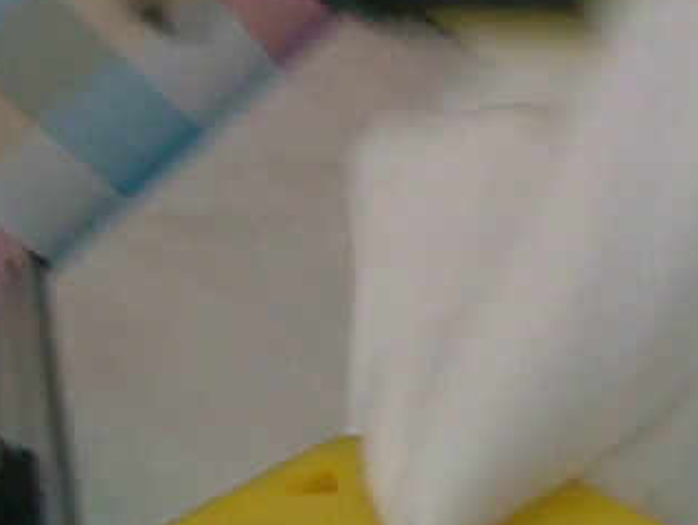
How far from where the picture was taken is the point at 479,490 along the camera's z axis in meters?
0.075

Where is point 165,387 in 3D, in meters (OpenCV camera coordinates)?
(-0.109, 0.074, 0.536)

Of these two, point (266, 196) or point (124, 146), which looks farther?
point (124, 146)

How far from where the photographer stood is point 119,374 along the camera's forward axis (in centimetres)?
56.9

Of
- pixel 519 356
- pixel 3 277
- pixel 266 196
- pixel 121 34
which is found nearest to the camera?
pixel 519 356

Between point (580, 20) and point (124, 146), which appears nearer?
point (580, 20)

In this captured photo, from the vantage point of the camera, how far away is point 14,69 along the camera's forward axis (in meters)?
0.646

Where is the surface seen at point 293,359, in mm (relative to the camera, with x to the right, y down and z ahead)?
(-30, 52, 486)

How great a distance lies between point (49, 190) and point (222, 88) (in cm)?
16.3

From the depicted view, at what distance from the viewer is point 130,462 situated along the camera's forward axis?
1.697ft

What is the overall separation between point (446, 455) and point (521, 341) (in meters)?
0.013

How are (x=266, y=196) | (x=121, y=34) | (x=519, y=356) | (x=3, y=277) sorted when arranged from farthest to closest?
1. (x=3, y=277)
2. (x=121, y=34)
3. (x=266, y=196)
4. (x=519, y=356)

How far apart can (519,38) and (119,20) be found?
1.814ft

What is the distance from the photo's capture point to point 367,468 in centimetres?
8.4

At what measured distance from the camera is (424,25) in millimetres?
164

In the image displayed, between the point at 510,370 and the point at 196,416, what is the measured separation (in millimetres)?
445

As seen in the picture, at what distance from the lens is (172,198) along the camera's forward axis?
0.651 metres

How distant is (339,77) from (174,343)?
0.710 feet

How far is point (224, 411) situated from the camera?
19.47 inches

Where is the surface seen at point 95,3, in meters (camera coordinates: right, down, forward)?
(-0.190, -0.194, 0.639)

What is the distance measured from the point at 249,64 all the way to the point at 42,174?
0.188 m

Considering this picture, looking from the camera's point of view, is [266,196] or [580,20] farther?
[266,196]

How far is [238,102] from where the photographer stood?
2.395 ft
